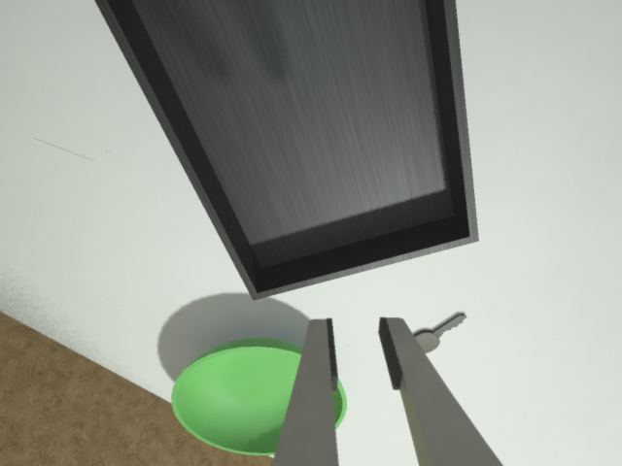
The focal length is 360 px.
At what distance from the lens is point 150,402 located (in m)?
0.561

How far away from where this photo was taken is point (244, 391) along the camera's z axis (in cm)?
27.3

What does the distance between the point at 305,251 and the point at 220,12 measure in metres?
0.125

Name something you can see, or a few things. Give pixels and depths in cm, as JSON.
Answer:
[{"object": "bowl", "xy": [242, 394], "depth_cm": 27.5}, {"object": "key", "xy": [434, 335], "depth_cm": 24.7}, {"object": "tray", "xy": [311, 127], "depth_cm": 17.4}]

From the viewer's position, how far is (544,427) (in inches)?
12.20

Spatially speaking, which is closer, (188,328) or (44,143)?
(44,143)

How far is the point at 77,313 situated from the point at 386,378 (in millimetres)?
222

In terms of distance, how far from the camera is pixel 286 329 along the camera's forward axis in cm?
24.6

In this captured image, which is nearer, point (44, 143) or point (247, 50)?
point (247, 50)

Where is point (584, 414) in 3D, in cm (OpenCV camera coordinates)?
(22.9, 15.2, 30.1)

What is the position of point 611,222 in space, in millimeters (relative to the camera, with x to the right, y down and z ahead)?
(174, -6, 207)

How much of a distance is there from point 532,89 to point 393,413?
9.97 inches

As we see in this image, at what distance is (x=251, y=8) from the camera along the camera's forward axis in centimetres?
14.9

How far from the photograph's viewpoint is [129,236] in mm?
207

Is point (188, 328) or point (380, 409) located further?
point (380, 409)

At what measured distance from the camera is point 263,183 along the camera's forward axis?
18.8cm

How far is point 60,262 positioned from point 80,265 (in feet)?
0.036

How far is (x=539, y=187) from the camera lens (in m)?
0.196
